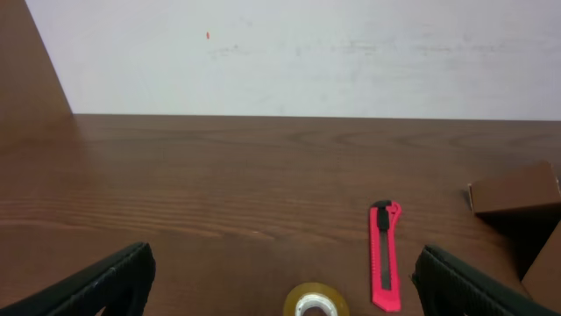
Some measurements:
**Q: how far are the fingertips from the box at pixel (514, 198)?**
0.296 m

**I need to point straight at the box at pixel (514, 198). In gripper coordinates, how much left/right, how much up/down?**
right: 0.232 m, down: 0.087 m

